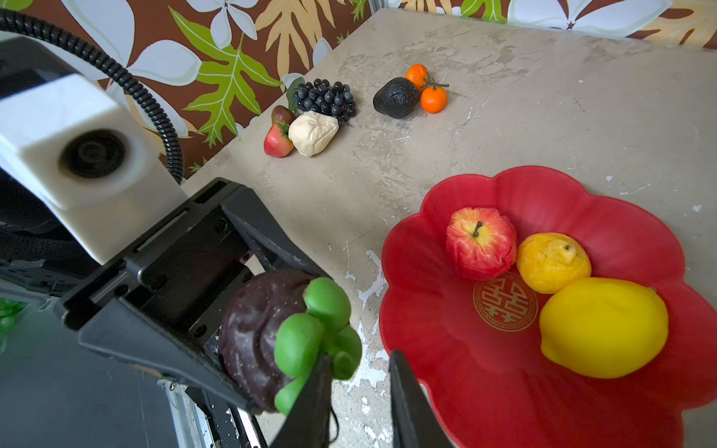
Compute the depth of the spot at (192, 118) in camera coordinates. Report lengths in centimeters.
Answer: Roughly 56.3 cm.
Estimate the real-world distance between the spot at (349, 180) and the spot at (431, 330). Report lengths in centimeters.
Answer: Roughly 24.8 cm.
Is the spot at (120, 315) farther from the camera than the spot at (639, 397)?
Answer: No.
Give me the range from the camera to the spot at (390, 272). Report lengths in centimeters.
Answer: Roughly 27.1 cm.
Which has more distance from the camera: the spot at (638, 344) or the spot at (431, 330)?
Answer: The spot at (431, 330).
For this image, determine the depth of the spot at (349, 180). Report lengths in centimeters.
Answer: Roughly 41.8 cm.
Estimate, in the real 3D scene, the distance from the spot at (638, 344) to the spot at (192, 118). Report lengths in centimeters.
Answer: Roughly 75.0 cm.
